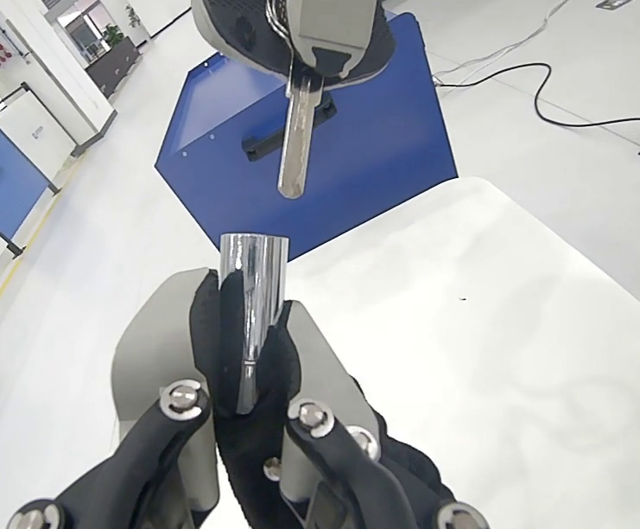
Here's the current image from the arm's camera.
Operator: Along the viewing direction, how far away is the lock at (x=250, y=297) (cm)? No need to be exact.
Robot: 11 cm
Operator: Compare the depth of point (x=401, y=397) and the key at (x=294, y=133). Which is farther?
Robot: Point (x=401, y=397)
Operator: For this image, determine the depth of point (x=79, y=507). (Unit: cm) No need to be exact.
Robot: 7 cm
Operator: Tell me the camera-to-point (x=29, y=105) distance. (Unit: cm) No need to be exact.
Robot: 503 cm
